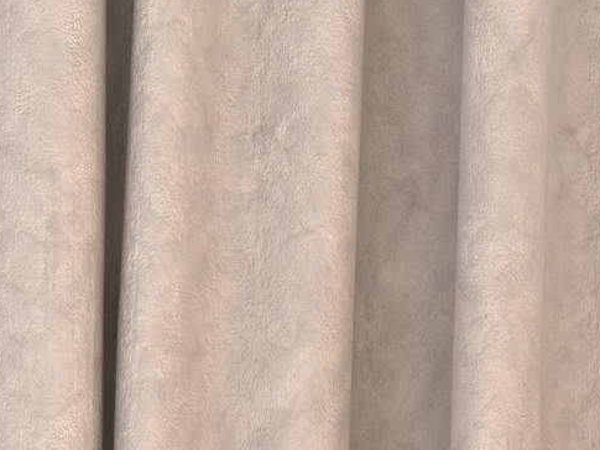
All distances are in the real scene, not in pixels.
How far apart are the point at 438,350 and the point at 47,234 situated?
0.25m

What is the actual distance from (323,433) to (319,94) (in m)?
0.19

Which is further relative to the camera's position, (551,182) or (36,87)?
(551,182)

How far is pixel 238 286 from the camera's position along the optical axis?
62 centimetres

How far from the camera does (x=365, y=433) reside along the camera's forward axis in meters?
0.68

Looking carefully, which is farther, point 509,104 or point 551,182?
point 551,182

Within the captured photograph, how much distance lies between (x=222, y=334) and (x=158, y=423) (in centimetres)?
7

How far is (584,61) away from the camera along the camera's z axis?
666mm

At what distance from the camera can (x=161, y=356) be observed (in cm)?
58

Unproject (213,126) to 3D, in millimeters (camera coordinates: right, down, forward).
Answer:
(-48, -55, 619)

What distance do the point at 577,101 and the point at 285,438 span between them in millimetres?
268

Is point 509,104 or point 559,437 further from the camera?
point 559,437

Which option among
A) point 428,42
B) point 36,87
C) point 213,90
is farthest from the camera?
point 428,42

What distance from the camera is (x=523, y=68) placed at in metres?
0.59

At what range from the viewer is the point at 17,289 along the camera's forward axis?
569 millimetres

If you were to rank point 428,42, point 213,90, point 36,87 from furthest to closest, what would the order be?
1. point 428,42
2. point 213,90
3. point 36,87

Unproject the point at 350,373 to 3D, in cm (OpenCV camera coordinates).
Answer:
(3, 9, 63)

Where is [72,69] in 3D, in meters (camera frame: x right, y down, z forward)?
(-0.12, -0.08, 0.57)

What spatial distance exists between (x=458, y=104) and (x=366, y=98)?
0.19ft

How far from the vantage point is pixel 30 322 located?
57 cm

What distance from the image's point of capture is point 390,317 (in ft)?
2.26

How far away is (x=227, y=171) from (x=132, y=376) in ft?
0.42

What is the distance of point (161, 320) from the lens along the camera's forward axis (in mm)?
582
